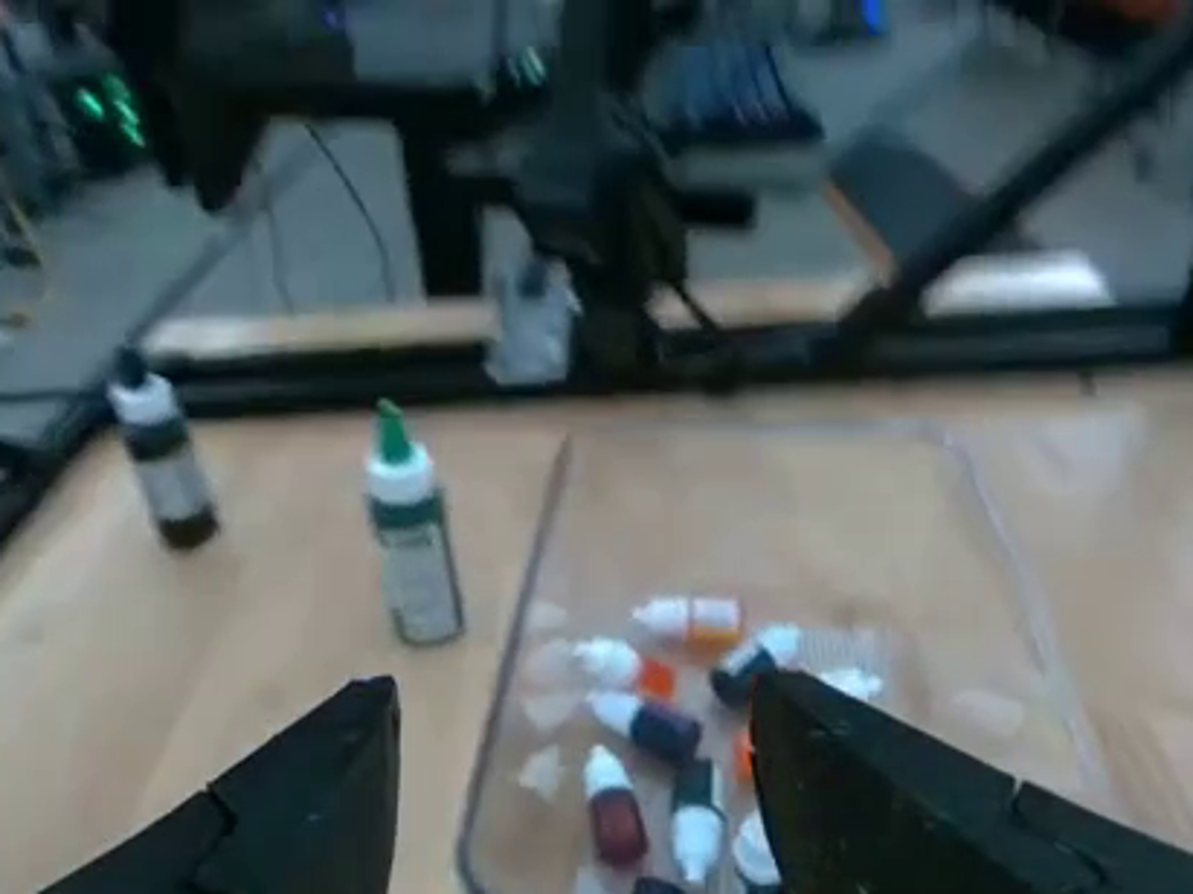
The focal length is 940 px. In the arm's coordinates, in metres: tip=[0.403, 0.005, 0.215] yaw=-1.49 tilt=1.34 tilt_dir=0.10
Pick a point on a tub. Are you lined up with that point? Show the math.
Tub: pixel (706, 538)
Spot straight below the gripper: below the image
Offset right in the image: about 0.088 m
Offset up in the image: about 0.328 m
Image right, in the arm's axes = (cos(yaw), sin(yaw)) = (cos(-1.49), sin(-1.49)) = (0.081, -0.997)
Image up, in the arm's axes = (-sin(yaw), cos(yaw)) = (0.997, 0.081)
Move = offset right * image right + offset up * image up = 0.088 * (0.081, -0.997) + 0.328 * (0.997, 0.081) = (0.334, -0.061) m
Goal = tip + move = (0.403, 0.005) + (0.334, -0.061) = (0.737, -0.056) m
Distance to move = sqrt(0.334^2 + (-0.061)^2) = 0.340 m
Lined up (within 0.02 m)? 0.340 >= 0.02, so no
